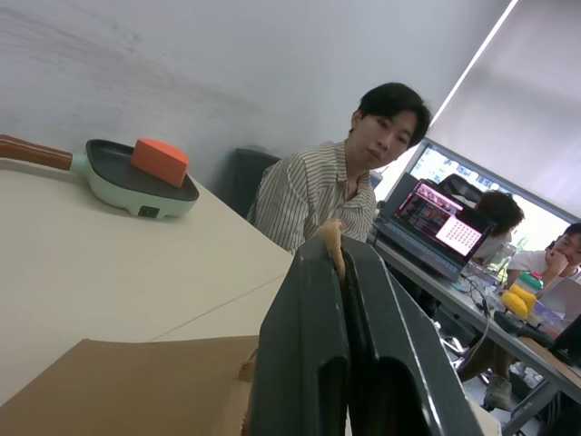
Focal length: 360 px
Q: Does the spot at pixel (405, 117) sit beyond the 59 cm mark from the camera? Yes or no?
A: Yes
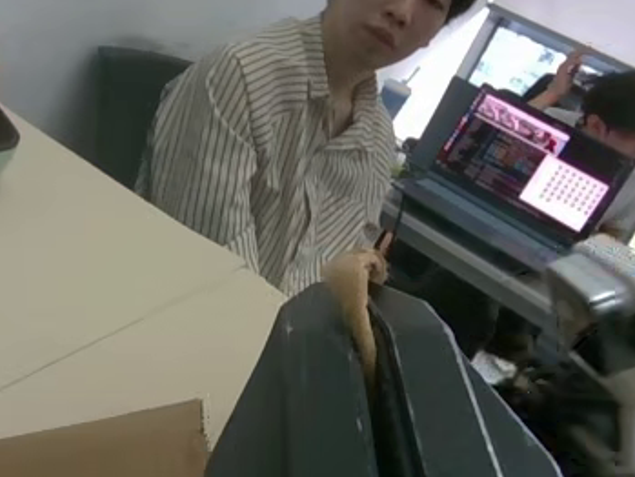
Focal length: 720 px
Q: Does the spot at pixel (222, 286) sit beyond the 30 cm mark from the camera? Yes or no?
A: Yes
